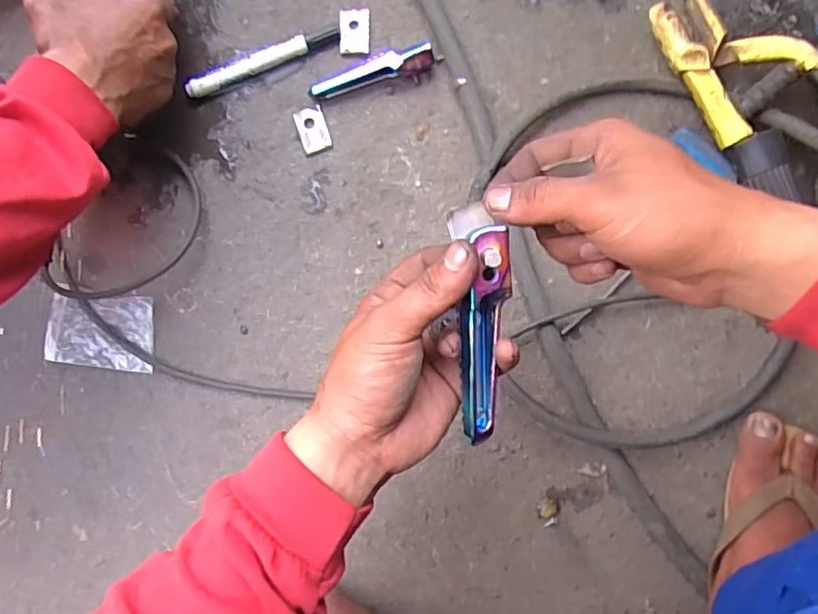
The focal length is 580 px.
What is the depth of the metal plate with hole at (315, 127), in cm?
50.3
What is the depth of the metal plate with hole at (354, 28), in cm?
49.7
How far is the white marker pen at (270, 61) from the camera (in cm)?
49.5
